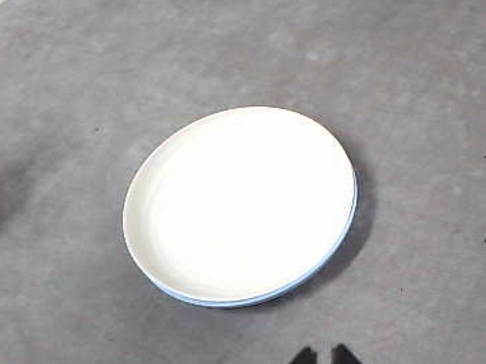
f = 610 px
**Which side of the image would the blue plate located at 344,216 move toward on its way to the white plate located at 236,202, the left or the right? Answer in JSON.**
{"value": "left"}

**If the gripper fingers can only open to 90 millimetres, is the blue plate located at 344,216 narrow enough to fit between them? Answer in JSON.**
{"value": false}

